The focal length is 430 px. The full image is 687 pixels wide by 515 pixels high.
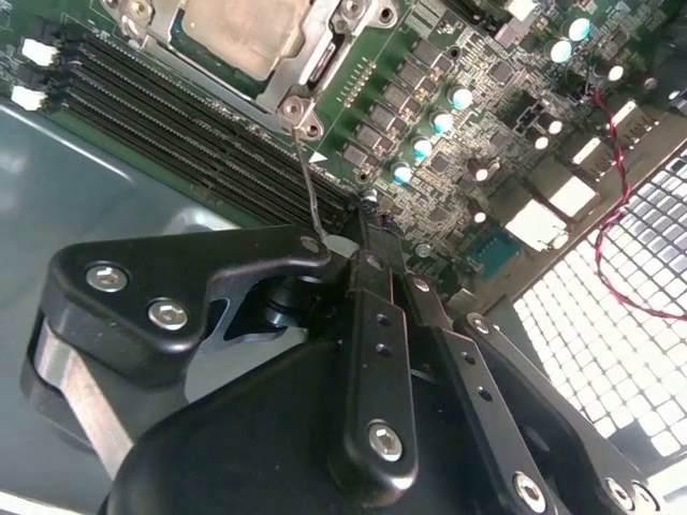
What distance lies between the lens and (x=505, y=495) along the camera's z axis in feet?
0.202

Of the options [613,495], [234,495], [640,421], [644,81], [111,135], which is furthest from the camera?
[111,135]

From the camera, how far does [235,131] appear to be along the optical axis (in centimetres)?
19.3

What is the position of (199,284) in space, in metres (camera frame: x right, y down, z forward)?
(-0.026, 0.005, 0.079)

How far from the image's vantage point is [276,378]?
7.3cm

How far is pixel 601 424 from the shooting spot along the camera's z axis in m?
0.135

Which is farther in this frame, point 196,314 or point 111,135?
point 111,135

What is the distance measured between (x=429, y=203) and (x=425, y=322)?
0.118 metres

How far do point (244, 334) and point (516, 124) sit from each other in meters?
0.146

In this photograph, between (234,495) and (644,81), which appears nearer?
(234,495)

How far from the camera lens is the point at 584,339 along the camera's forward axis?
0.156 metres

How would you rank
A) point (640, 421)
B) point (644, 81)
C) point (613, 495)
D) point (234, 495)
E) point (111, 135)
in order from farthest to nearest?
point (111, 135) → point (644, 81) → point (640, 421) → point (613, 495) → point (234, 495)

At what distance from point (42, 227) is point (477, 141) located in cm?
19.2

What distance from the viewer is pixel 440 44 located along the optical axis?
17.4 cm

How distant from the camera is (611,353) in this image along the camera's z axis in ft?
0.472

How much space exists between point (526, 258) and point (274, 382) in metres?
0.165

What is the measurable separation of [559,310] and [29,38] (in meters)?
0.233

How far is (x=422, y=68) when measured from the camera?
0.174 metres

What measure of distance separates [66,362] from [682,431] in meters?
0.149

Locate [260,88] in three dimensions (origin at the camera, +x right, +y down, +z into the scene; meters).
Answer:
(-0.034, -0.071, 0.180)

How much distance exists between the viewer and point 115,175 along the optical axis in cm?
19.5

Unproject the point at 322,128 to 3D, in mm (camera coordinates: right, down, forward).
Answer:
(-8, -57, 192)

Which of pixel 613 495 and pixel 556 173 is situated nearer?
pixel 613 495
